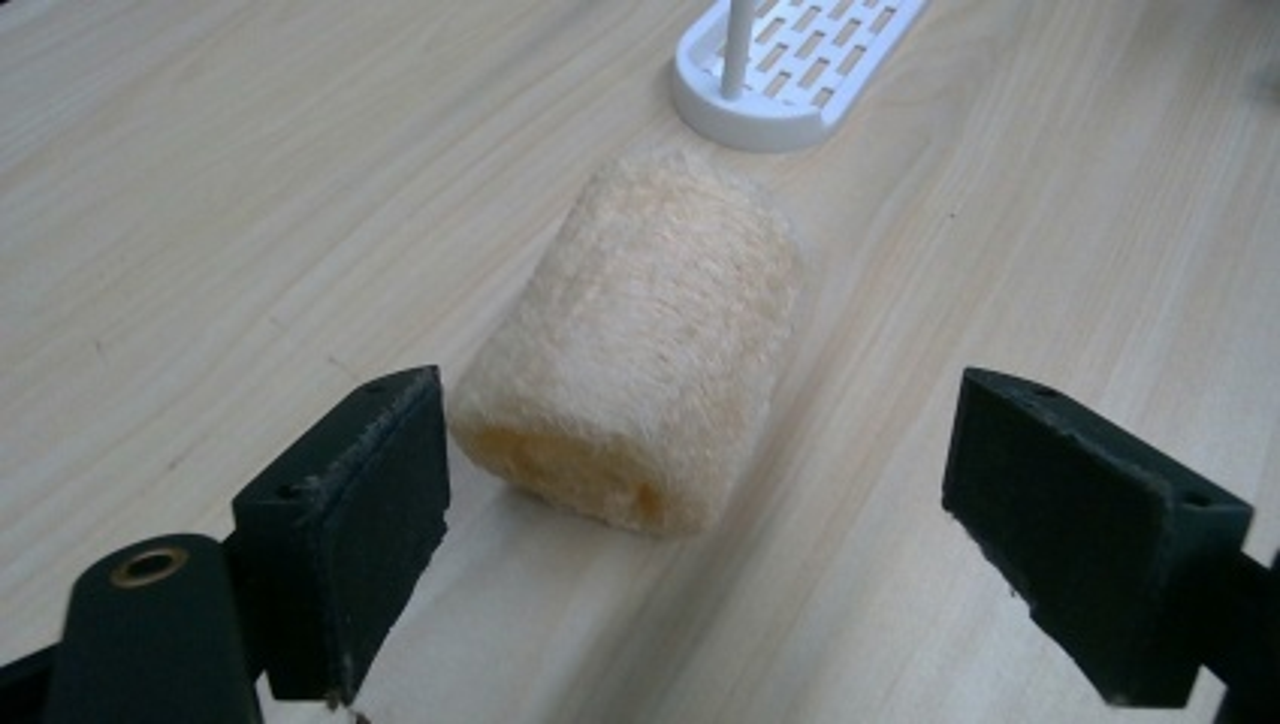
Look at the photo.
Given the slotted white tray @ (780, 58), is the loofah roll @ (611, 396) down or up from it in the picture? down
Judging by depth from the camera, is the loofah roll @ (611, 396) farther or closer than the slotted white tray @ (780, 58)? closer
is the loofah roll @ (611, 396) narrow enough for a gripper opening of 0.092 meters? yep
